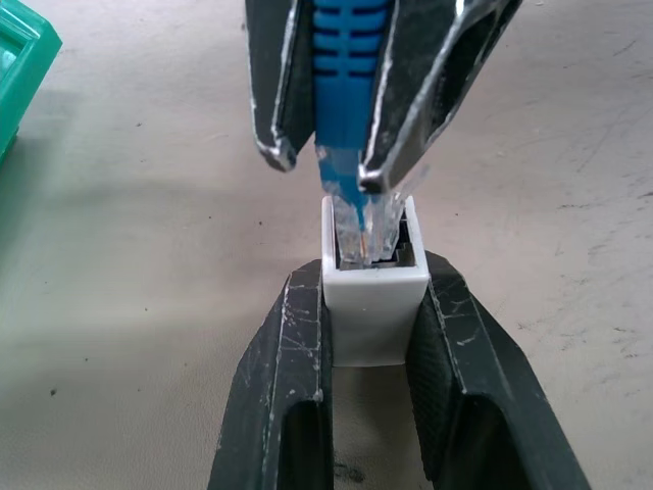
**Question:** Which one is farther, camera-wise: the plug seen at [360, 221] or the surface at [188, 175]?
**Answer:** the surface at [188, 175]

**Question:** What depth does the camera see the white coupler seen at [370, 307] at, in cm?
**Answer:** 7.4 cm

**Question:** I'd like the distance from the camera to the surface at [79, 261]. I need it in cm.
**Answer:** 10.7 cm

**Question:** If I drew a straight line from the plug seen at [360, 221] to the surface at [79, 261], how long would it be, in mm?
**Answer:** 84 mm

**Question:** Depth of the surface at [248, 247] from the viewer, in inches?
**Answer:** 4.2 in

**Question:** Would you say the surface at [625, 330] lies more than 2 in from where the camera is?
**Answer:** yes

